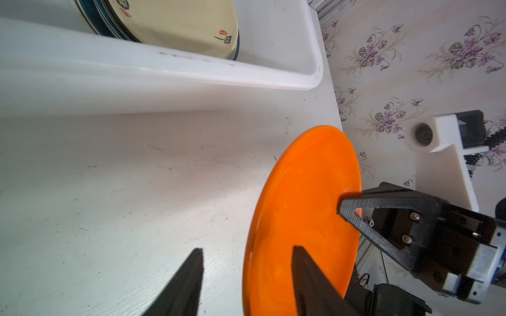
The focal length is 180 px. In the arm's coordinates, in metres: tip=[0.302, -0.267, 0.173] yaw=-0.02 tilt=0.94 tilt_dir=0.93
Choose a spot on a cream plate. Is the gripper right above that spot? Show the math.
Cream plate: at (178, 22)
Spot straight below the gripper: (250, 256)
Offset right in the picture ≈ -0.023 m
Offset up in the picture ≈ 0.241 m
Picture right, in the arm's axes = (cos(yaw), sin(yaw)) = (cos(-0.02), sin(-0.02)) = (1.000, -0.020)
Picture up, in the arm's axes = (-sin(yaw), cos(yaw)) = (0.020, 1.000)
Move = offset right × picture right + offset up × picture up = -0.023 × (1.000, -0.020) + 0.241 × (0.020, 1.000) = (-0.018, 0.241) m
Goal = tip + move = (0.302, -0.267) + (-0.018, 0.241) = (0.284, -0.026) m
Distance to move = √((-0.018)² + 0.241²) = 0.242 m
Lined up (within 0.02 m)? 0.242 ≥ 0.02, so no
